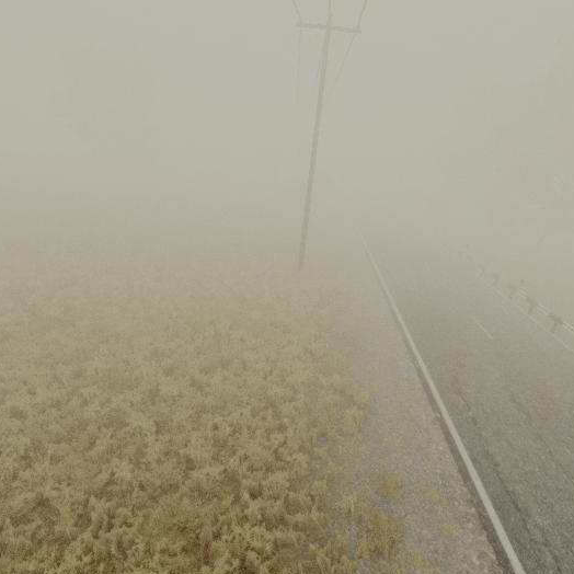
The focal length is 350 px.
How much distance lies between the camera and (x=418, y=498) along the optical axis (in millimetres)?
7407

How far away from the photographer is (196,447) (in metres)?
8.05

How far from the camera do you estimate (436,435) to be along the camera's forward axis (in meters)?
9.13

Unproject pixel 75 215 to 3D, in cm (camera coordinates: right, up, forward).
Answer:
(-1481, 508, 2559)

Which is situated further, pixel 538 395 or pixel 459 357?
pixel 459 357

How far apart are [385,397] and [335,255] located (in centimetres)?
1474

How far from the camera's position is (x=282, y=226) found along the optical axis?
29.9m

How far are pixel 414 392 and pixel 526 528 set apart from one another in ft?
13.8

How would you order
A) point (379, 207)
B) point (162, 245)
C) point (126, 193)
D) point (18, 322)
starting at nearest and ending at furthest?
point (18, 322) < point (162, 245) < point (126, 193) < point (379, 207)

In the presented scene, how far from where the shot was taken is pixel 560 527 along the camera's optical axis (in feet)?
22.3

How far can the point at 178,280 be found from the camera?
16802 millimetres

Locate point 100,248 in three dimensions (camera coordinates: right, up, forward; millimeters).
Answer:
(-9992, 2120, 19561)

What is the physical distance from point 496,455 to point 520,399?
3.03 metres

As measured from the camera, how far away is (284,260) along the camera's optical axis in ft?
69.2

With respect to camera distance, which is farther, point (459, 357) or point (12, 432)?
point (459, 357)

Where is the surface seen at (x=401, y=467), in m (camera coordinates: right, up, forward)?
(2.70, -4.20, 8.13)

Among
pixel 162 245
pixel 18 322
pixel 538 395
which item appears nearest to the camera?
pixel 538 395

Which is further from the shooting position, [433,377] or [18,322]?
[18,322]

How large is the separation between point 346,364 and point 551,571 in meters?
6.83

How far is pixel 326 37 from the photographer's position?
15589 millimetres

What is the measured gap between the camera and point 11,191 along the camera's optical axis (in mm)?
28742

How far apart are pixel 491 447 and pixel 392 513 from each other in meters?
3.46
